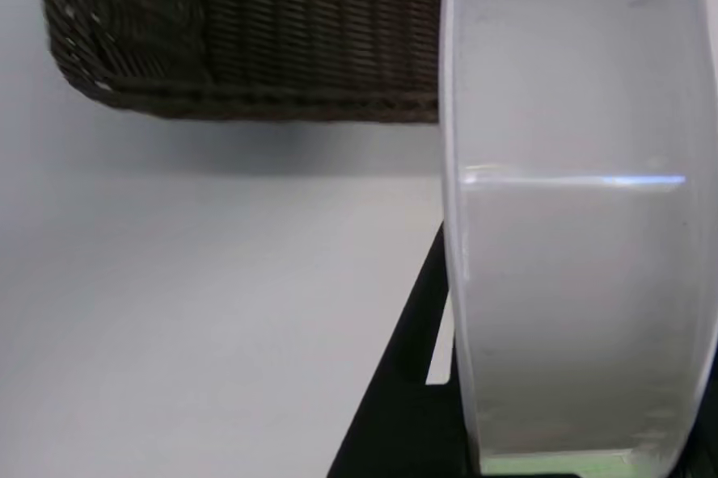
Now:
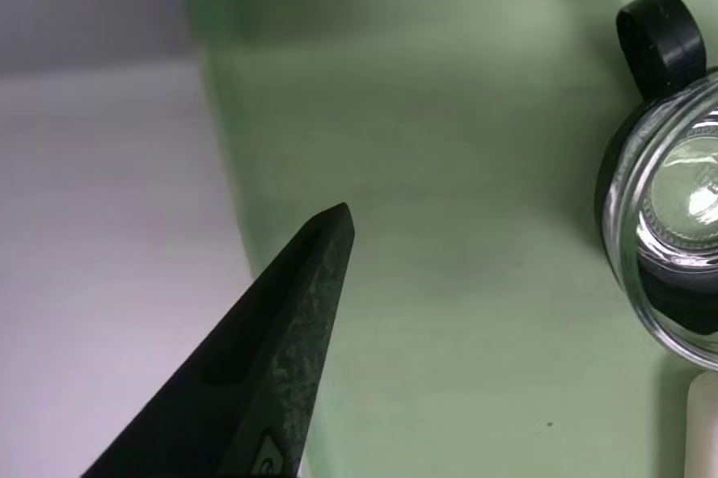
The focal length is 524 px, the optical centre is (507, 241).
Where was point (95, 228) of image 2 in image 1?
[386, 244]
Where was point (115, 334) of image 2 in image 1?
[378, 300]
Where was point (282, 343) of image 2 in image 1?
on the gripper
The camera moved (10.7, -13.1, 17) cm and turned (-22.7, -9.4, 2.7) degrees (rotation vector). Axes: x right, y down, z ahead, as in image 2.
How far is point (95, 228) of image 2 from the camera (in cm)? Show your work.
Match in image 1: (386, 244)
Lens distortion: small
Without the rotation = (386, 244) rotated by (22.7, 9.4, -2.7) degrees = (464, 32)
Parallax in x = 464 - 95 = 369 px
Pixels from centre = 464 - 507 = -43 px
Depth = (focal length × move right - pixels from centre × move ahead) / parallax = (524 × 10.7 - (-43) × 17) / 369 = (5606.8 - (-731)) / 369 = 6337.8 / 369 = 17.2 cm
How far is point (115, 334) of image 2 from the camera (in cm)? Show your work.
Match in image 1: (378, 300)
Lens distortion: small
Without the rotation = (378, 300) rotated by (22.7, 9.4, -2.7) degrees = (463, 93)
Parallax in x = 463 - 115 = 348 px
Pixels from centre = 463 - 507 = -44 px
Depth = (focal length × move right - pixels from centre × move ahead) / parallax = (524 × 10.7 - (-44) × 17) / 348 = (5606.8 - (-748)) / 348 = 6354.8 / 348 = 18.3 cm
